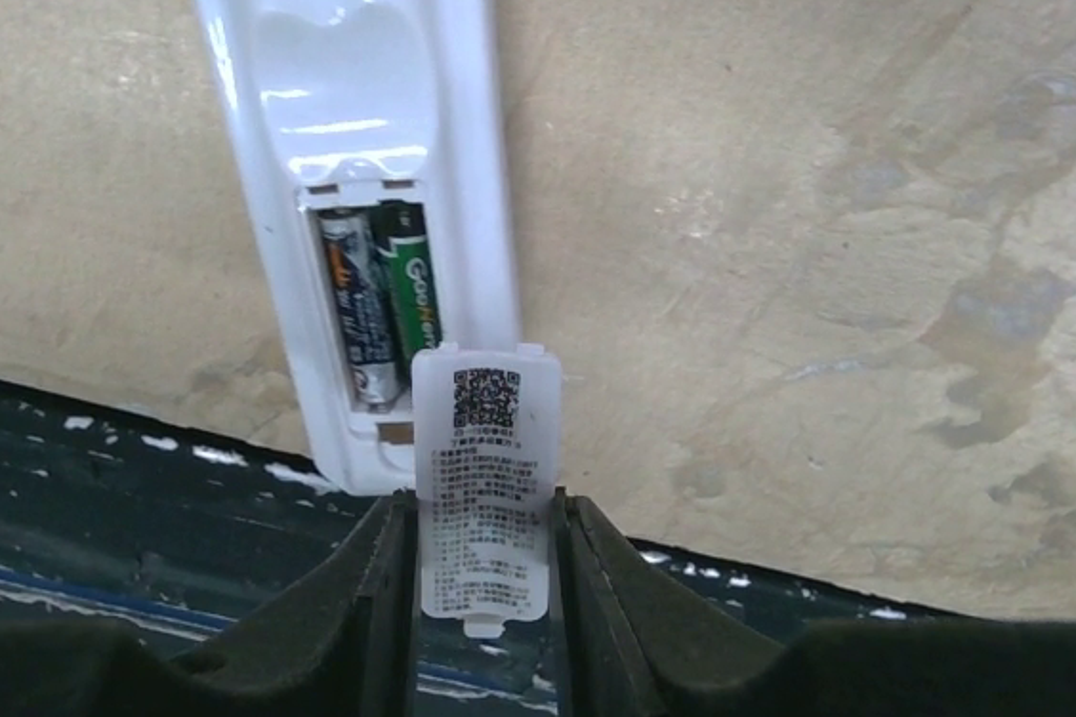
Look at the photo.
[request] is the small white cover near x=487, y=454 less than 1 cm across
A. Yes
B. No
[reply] B. No
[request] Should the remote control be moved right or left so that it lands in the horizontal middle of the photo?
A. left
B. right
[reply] B. right
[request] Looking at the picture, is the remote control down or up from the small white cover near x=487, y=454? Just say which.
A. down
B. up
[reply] B. up
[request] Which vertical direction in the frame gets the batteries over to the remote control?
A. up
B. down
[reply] A. up
